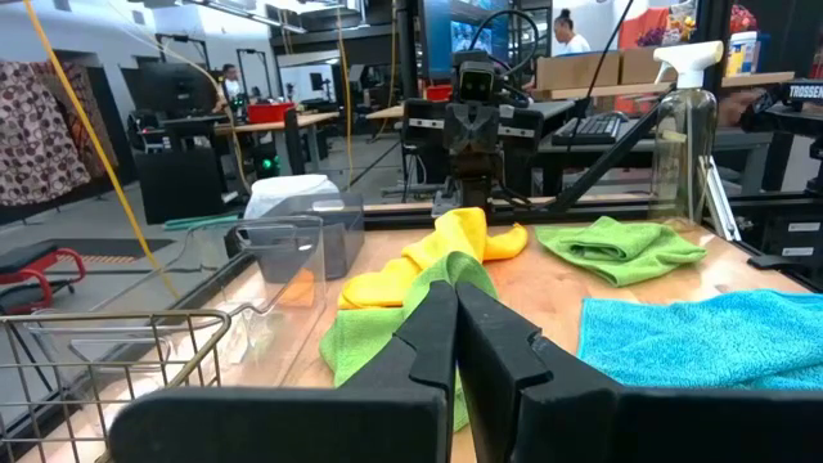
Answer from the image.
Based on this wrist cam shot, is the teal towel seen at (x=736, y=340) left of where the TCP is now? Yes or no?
No
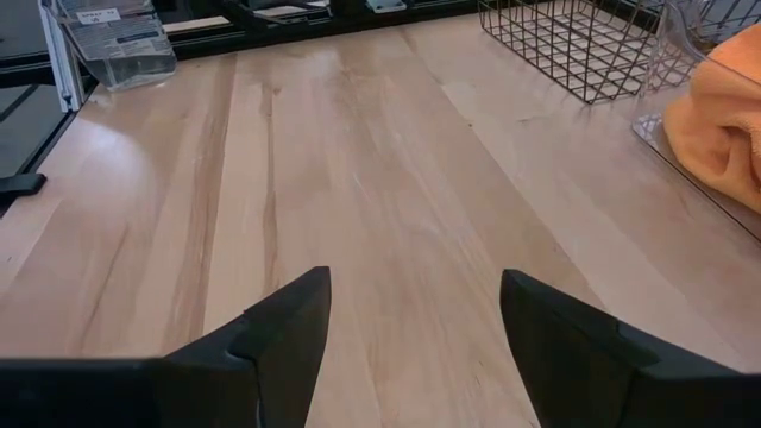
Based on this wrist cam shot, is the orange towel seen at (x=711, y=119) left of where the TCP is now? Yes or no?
No
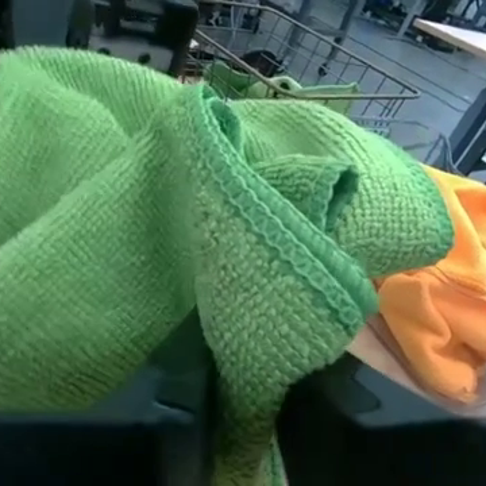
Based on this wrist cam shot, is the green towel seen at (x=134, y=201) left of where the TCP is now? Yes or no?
Yes
